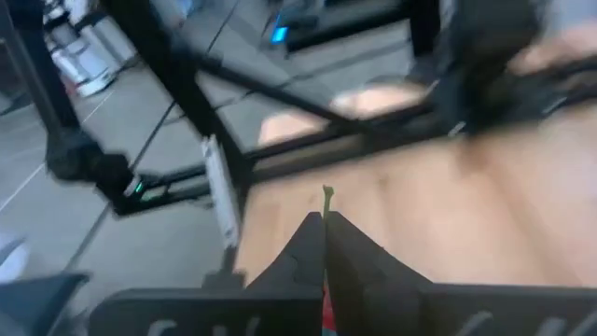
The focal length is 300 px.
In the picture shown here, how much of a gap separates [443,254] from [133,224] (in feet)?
6.441

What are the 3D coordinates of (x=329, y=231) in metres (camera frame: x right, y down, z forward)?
(0.010, 0.018, 0.087)

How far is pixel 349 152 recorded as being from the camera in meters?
0.453

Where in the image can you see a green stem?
(326, 198)

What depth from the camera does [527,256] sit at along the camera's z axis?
10.95 inches

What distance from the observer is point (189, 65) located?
0.360 metres

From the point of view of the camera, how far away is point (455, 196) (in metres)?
0.348

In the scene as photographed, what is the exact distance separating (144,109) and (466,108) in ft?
11.279

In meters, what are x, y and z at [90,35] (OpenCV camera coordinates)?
(-2.720, -1.767, 3.943)

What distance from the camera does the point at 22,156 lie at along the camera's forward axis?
3354 millimetres

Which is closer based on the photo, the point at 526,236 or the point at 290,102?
the point at 526,236

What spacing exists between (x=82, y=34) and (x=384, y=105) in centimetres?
476.9

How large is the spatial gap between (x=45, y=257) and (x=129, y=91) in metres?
2.577

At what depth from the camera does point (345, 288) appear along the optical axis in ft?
0.239

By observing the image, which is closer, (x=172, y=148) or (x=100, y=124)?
(x=172, y=148)

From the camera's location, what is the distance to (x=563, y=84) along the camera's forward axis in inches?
15.01

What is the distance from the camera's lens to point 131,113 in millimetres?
3271

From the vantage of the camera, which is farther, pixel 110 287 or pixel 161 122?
pixel 161 122
